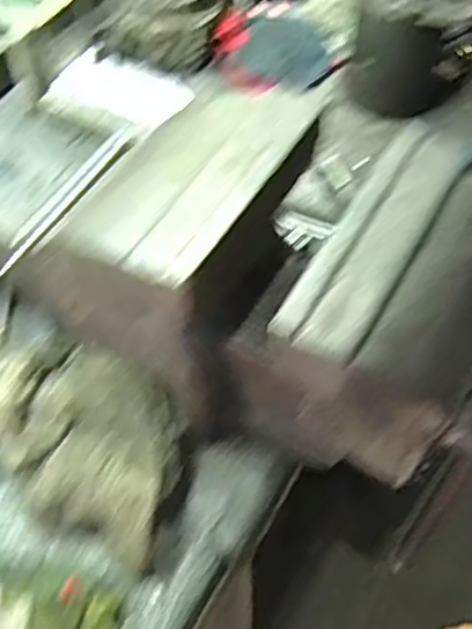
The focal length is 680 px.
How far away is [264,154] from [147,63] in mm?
523

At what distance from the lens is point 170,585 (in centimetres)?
56.2

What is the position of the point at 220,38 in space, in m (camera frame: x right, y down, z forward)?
(-0.020, -0.336, 0.890)

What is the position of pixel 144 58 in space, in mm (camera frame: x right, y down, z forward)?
(-117, -319, 906)

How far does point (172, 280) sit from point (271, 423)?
22.5 cm

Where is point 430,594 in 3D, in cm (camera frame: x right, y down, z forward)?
(39.2, 56.7, 131.1)

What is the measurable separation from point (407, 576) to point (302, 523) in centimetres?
23.6

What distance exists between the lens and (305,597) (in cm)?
132.6

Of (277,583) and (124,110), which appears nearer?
(124,110)

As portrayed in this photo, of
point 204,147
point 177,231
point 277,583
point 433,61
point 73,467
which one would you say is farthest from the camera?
point 277,583

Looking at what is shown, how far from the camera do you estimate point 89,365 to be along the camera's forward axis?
0.601 meters

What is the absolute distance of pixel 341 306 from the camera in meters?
0.406

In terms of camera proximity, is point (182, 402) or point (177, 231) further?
point (182, 402)

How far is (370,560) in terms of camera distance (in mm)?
1331

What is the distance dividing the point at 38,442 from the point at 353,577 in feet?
3.180

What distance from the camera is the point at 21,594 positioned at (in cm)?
52.9

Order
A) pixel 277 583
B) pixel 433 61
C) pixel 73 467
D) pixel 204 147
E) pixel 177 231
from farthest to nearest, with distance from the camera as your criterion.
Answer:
pixel 277 583
pixel 433 61
pixel 73 467
pixel 204 147
pixel 177 231

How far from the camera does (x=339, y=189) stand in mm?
791

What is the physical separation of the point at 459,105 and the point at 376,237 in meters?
0.550

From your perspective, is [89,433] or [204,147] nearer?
[204,147]

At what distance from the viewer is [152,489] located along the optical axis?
0.544 m

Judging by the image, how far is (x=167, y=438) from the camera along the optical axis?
576 mm

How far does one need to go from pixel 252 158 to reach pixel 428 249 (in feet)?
0.433
